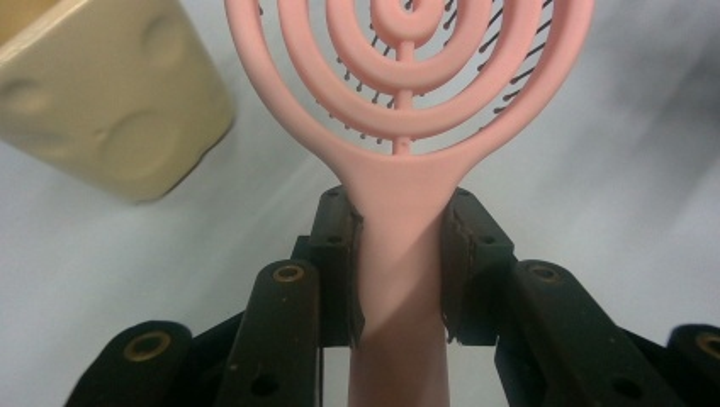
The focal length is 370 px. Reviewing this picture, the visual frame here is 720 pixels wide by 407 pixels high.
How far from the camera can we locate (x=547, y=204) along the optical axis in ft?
0.693

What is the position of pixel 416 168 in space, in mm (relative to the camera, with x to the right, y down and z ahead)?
(13, -8, 83)

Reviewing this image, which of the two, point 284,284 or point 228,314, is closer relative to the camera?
point 284,284

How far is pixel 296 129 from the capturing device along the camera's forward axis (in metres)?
0.079

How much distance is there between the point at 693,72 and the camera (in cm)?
23.9

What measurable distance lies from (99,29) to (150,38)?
0.019 meters

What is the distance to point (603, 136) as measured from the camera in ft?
0.737

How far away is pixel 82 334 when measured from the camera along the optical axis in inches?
7.35

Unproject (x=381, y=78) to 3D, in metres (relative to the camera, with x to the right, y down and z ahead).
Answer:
(0.005, -0.027, 0.080)

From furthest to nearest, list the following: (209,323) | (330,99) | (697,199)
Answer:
1. (697,199)
2. (209,323)
3. (330,99)

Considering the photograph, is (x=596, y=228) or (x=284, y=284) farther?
(x=596, y=228)

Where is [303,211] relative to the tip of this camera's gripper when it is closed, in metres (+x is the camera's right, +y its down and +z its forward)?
(-0.042, -0.003, 0.094)

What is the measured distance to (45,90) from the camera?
0.117 metres

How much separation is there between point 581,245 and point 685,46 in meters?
0.163

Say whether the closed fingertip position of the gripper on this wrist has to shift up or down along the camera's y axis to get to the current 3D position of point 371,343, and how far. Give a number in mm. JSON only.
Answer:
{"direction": "down", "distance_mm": 27}

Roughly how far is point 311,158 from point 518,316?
16.8 cm

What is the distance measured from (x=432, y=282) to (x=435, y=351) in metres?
0.018

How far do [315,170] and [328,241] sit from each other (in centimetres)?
14.2

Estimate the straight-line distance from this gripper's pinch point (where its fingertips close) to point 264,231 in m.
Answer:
0.110

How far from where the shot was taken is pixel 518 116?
0.271 feet

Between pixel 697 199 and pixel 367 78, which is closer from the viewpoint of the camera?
pixel 367 78

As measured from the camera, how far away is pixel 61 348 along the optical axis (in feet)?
0.606

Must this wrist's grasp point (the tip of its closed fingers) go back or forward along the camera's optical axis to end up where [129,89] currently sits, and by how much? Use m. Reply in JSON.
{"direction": "forward", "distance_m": 0.027}

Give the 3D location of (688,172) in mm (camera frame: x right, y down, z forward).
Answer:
(196, -19, 218)

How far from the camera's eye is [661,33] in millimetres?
248

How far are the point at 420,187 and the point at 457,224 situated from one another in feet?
0.040

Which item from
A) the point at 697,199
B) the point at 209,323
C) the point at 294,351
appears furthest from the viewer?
the point at 697,199
